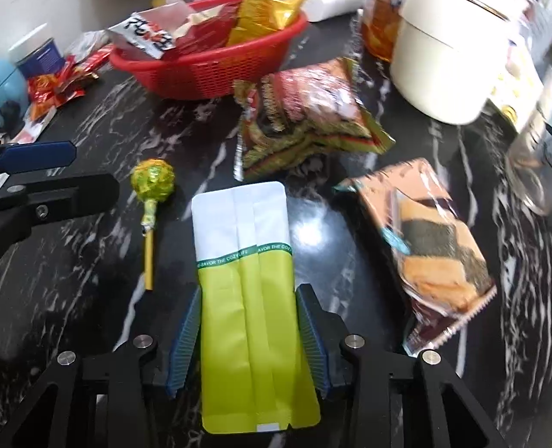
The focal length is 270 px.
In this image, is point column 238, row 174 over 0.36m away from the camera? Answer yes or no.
no
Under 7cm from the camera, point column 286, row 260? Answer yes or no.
no
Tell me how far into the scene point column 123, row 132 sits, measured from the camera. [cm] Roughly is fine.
19cm
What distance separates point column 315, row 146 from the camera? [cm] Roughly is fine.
15cm
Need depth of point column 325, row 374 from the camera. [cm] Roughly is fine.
7cm
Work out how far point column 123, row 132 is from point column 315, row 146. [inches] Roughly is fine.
6in
